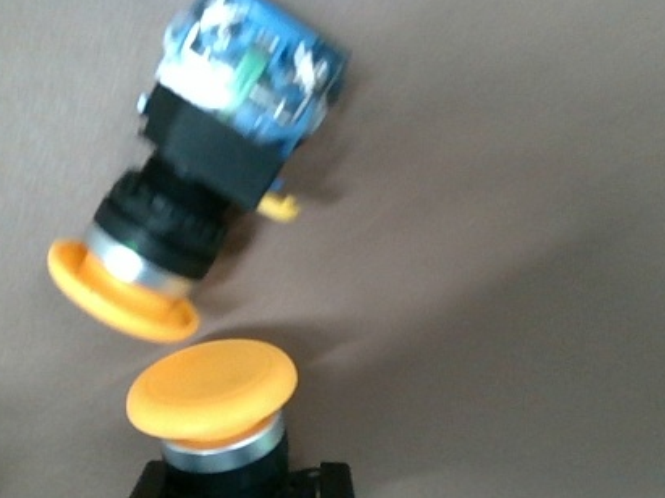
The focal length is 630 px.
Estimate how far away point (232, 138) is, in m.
0.131
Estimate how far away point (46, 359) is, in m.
0.176
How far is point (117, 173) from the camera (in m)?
0.163
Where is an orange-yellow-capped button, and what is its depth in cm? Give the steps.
Pixel: (214, 390)
Opposite edges: (129, 412), (295, 371)
Size in pixels = √((295 − 129)² + (412 − 371)²) = 171 px
Real size ≈ 3.9 cm
Depth = focal length × real size ÷ size in pixels = 630 × 3.9 ÷ 171 = 14.4 cm
